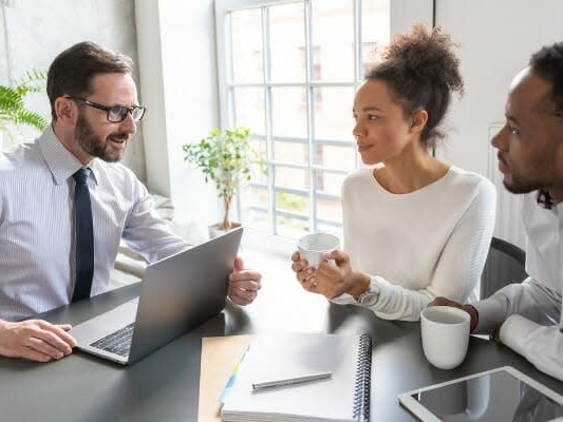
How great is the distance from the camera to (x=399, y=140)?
1619mm

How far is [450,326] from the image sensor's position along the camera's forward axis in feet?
3.42

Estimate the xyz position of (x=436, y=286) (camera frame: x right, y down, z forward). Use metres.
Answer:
(0.38, 0.18, 1.46)

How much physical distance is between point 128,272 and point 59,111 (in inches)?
35.7

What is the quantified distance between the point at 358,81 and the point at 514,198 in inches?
38.9

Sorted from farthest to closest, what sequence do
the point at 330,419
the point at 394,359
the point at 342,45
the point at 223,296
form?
the point at 342,45, the point at 223,296, the point at 394,359, the point at 330,419

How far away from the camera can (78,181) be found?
164 centimetres

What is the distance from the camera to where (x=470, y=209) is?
1507 mm

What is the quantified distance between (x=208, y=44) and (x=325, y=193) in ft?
3.62

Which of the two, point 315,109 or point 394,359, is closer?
point 394,359

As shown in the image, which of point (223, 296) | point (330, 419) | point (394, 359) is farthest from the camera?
point (223, 296)

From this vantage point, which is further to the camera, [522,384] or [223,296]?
[223,296]

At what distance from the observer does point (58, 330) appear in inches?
46.8

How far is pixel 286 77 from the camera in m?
3.12

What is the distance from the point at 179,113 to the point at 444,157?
1.61 metres

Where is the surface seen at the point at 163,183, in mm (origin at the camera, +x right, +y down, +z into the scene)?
(-676, -160, 3391)

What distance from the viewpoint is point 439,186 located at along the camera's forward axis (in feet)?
5.20

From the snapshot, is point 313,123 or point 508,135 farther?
point 313,123

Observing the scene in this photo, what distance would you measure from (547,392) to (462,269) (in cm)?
51

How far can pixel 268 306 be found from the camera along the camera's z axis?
140 cm

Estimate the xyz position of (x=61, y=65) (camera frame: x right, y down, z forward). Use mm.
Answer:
(-629, -416, 1696)

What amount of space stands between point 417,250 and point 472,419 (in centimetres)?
70

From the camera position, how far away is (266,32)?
313 cm
